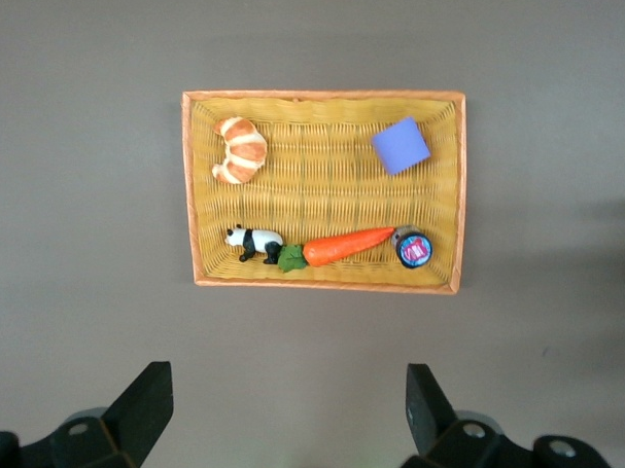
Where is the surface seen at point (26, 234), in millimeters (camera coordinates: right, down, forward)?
(-492, 0, 682)

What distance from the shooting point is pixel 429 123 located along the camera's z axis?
0.588 metres

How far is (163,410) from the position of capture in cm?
14.2

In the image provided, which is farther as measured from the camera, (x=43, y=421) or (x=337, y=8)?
(x=43, y=421)

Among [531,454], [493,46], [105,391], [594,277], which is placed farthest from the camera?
[105,391]

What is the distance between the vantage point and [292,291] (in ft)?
2.169

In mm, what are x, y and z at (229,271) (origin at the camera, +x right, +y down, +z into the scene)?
(-130, 58, 623)

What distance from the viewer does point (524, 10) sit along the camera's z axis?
1.876 feet

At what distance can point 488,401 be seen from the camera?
2.179ft

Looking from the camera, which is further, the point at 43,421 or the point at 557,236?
the point at 43,421

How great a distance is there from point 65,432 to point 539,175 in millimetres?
662

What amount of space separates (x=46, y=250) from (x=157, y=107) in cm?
31.6

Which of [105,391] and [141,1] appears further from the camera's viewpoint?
[105,391]

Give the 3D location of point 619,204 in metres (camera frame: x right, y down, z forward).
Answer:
(0.468, -0.045, 0.601)

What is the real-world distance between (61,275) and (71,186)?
15.7cm

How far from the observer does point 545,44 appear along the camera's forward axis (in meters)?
0.576

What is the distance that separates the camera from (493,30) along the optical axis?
57.9 centimetres

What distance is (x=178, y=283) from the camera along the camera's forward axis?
0.674m

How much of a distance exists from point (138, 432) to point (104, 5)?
0.699 meters

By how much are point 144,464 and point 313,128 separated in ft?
2.234

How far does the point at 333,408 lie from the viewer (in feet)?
2.254

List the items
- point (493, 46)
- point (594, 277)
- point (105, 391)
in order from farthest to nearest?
1. point (105, 391)
2. point (594, 277)
3. point (493, 46)

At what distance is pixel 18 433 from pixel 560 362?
978 mm
